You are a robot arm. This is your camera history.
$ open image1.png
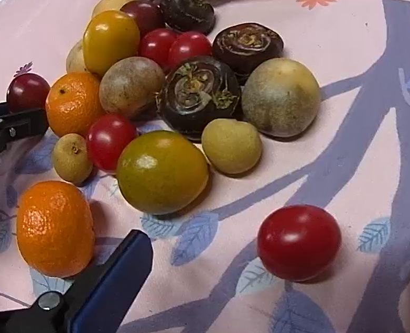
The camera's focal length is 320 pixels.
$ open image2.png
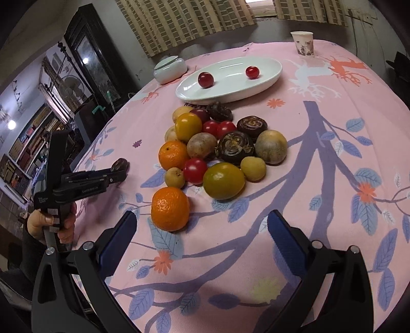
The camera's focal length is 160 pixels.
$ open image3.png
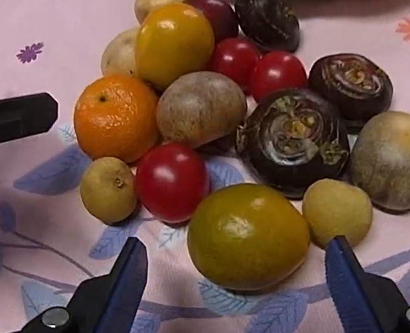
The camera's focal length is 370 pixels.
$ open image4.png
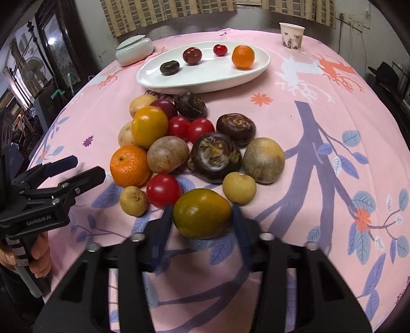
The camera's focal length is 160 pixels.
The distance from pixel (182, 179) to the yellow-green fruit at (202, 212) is 5.8 centimeters.
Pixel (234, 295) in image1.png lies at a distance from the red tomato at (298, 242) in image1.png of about 4.1 centimeters.
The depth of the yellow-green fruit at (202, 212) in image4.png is 10.1 centimeters.
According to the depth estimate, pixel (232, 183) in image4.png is 12.1 centimeters from the camera.
